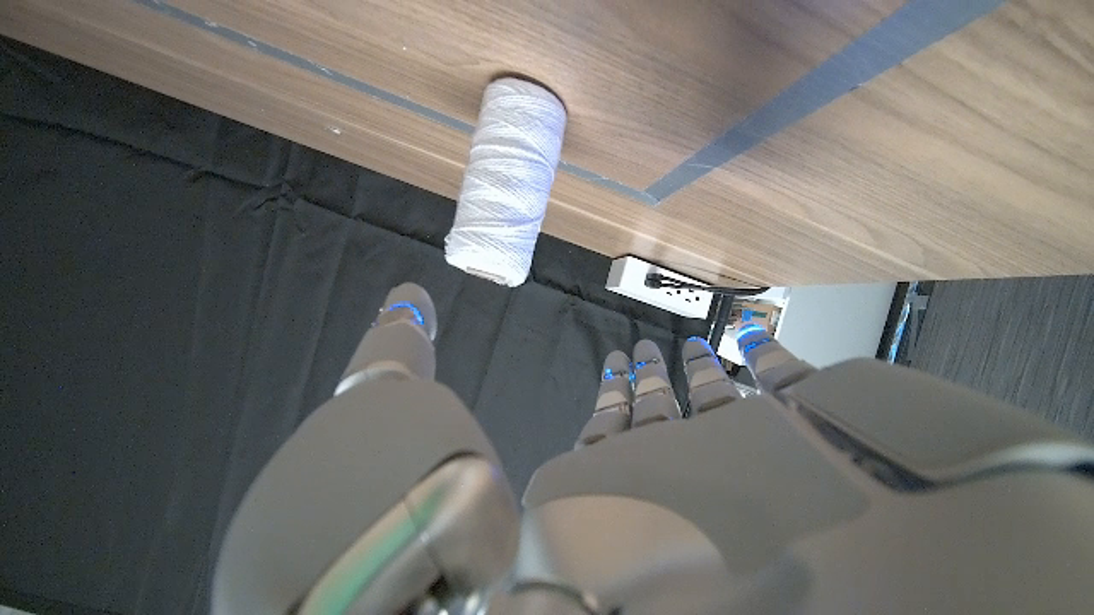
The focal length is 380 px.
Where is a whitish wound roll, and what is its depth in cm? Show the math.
Position in the image: (522, 117)
Opposite edges: (465, 169), (550, 192)
Span in pixels = sqrt((550 - 465)^2 + (192 - 169)^2) = 88 px
Physical span: about 4.8 cm
Distance = focal length * physical span / span in pixels = 380 * 4.8 / 88 = 20.7 cm
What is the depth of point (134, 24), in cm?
30.8
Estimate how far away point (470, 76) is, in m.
0.223
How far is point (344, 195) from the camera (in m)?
0.609
